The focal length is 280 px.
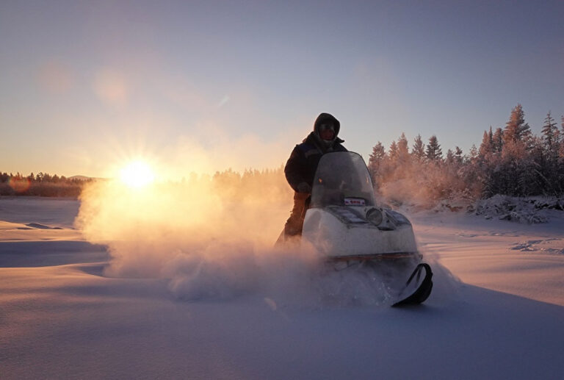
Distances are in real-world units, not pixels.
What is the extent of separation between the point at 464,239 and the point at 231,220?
7588mm

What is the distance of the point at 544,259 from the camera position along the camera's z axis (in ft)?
14.8

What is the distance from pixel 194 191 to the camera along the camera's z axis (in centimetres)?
1291

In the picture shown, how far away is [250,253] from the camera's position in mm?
3629

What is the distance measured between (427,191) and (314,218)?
2262 cm

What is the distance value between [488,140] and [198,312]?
76.6 metres

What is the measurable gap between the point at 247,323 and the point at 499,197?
18.8 meters

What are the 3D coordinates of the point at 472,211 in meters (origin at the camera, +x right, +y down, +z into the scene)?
(11.69, 1.31, 17.16)

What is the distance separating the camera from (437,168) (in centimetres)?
2561

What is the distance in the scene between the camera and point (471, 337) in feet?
6.68

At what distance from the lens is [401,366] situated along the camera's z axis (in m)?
1.64

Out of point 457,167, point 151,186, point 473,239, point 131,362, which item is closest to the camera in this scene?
point 131,362

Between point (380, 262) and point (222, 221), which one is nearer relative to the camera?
point (380, 262)

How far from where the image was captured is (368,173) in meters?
3.80

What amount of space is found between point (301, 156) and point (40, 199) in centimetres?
3625

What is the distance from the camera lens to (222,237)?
557cm

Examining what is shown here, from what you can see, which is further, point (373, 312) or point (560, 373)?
point (373, 312)

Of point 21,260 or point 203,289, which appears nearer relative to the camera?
point 203,289

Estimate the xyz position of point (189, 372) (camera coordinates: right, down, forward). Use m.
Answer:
(-0.50, 0.98, 1.51)

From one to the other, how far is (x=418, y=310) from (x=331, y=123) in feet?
9.01

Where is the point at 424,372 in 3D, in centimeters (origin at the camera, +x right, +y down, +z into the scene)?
(81, 103, 158)

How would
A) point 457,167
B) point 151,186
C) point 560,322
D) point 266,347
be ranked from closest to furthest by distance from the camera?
point 266,347 < point 560,322 < point 151,186 < point 457,167

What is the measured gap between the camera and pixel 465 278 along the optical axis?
3.82 m
